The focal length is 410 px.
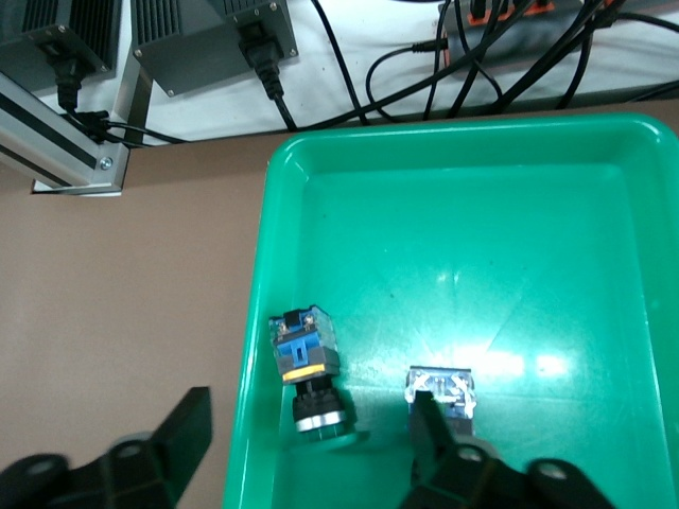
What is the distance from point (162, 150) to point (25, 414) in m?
0.222

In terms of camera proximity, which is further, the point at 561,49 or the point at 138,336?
the point at 138,336

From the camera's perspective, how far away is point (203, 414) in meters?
0.144

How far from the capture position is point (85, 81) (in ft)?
1.278

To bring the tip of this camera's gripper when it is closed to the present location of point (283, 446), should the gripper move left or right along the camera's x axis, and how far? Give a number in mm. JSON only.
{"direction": "left", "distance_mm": 25}

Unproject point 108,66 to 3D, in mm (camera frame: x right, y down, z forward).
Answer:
(-218, -177, 379)

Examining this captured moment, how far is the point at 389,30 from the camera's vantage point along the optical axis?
1.100 feet

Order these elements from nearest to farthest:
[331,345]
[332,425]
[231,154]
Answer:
[332,425] → [331,345] → [231,154]

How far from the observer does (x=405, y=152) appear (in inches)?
11.03

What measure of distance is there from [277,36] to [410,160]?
148 mm

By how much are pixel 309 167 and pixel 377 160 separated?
4.9cm

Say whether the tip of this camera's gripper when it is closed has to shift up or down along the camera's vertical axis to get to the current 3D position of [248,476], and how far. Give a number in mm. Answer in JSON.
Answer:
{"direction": "down", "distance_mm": 66}

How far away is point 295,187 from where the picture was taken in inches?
11.62

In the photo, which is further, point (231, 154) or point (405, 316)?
point (231, 154)

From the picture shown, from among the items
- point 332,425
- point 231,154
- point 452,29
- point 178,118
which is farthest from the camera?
point 178,118

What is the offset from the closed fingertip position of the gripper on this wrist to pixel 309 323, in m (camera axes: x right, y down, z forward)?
(-0.008, -0.020, 0.075)

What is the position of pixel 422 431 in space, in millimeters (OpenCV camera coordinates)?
(25, 55, 129)

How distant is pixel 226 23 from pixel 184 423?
28.4 centimetres

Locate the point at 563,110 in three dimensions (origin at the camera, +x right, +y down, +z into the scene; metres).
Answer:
(0.153, -0.101, 0.282)

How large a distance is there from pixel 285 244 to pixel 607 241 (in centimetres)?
20.4

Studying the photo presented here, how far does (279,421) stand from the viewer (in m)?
0.254

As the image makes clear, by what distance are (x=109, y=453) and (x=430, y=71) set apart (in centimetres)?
31.2

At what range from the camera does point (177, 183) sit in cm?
32.8

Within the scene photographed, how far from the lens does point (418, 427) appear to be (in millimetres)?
136

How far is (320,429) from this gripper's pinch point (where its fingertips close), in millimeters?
65

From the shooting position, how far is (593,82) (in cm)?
28.9

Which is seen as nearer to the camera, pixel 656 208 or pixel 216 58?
pixel 656 208
